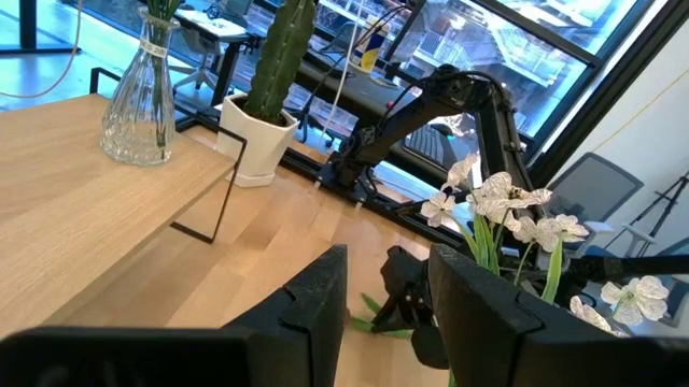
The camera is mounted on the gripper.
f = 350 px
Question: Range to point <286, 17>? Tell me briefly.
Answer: Roughly 55cm from the viewpoint.

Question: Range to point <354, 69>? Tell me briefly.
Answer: Roughly 135cm from the viewpoint.

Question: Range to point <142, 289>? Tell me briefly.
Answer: Roughly 41cm from the viewpoint.

